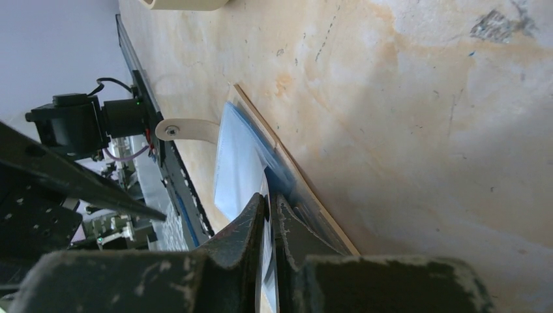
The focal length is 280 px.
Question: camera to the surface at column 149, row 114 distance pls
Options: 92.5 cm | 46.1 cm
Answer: 46.1 cm

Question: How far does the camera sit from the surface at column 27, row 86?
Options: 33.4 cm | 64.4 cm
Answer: 64.4 cm

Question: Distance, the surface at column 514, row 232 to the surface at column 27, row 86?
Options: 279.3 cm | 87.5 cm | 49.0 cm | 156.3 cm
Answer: 87.5 cm

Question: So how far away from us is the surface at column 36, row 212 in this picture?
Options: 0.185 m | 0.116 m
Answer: 0.185 m

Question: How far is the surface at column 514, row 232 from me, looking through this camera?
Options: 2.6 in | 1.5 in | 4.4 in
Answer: 2.6 in

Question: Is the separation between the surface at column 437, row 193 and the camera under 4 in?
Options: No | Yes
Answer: Yes

